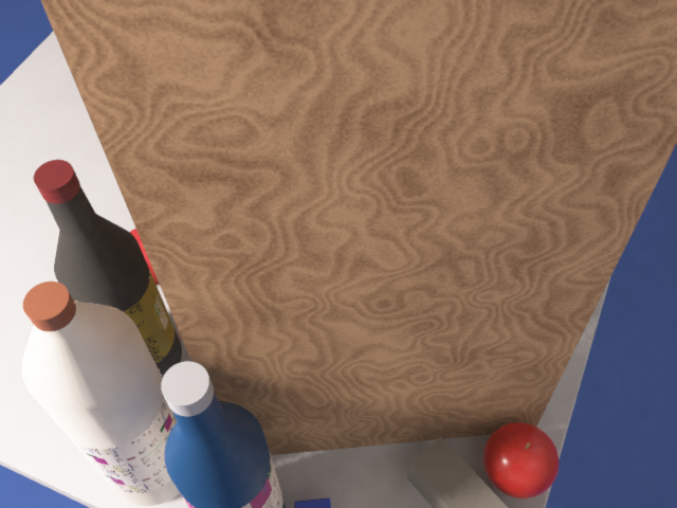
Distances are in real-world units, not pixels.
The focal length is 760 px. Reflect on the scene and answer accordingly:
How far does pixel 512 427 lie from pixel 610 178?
1.116 ft

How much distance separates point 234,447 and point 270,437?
18.8cm

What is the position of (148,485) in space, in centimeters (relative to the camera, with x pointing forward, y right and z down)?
(68.6, -17.2, 20.9)

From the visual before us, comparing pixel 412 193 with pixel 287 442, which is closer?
pixel 412 193

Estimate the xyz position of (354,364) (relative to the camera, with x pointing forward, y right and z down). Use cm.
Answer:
(60.6, 1.3, 8.8)

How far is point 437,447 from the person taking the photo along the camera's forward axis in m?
0.709

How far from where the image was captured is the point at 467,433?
0.753 m

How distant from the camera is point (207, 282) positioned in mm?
490

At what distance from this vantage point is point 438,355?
0.605m

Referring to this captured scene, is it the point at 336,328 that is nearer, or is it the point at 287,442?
the point at 336,328

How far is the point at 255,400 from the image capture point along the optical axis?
0.646 metres

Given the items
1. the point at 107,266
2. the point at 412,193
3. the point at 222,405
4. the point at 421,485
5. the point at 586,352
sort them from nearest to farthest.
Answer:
the point at 412,193 → the point at 222,405 → the point at 107,266 → the point at 421,485 → the point at 586,352

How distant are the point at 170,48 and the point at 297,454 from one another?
51.3cm

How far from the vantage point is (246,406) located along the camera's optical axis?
655 millimetres

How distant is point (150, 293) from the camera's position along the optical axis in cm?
70.4

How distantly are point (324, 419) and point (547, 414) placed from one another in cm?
24.0

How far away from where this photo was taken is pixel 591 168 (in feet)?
1.406

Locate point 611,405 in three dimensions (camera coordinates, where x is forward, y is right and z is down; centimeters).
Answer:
(159.4, 57.5, 31.9)

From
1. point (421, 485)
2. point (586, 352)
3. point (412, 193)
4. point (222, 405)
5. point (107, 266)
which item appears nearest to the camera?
point (412, 193)

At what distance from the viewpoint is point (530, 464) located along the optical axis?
68.1 cm

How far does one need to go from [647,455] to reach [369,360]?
1153 mm

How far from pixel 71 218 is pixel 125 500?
0.300m
